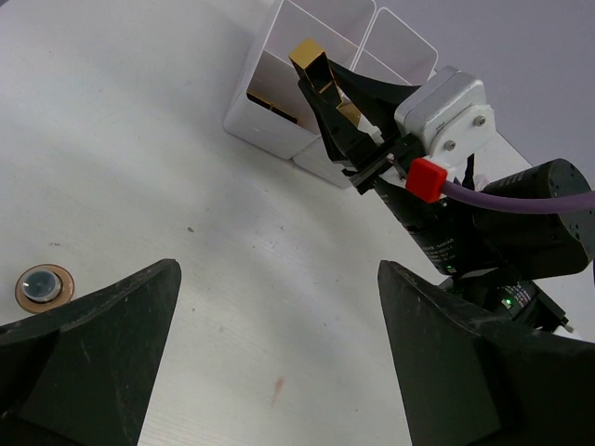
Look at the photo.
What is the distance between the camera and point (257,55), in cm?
36 cm
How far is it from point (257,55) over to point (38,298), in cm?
28 cm
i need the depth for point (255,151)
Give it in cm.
43 cm
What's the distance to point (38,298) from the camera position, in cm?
24 cm
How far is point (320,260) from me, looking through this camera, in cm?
44 cm
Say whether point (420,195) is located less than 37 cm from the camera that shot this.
Yes
